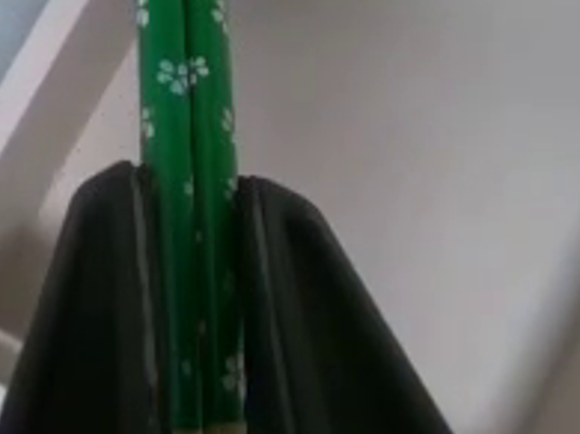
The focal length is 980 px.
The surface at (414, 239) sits 24.3 inches from the camera.
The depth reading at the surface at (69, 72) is 20.2 inches.
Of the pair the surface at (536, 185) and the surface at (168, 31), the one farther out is the surface at (536, 185).
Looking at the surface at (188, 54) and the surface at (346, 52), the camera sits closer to the surface at (188, 54).
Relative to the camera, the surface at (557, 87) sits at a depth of 25.0 inches.
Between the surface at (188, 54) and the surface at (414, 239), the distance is 19.0 inches.
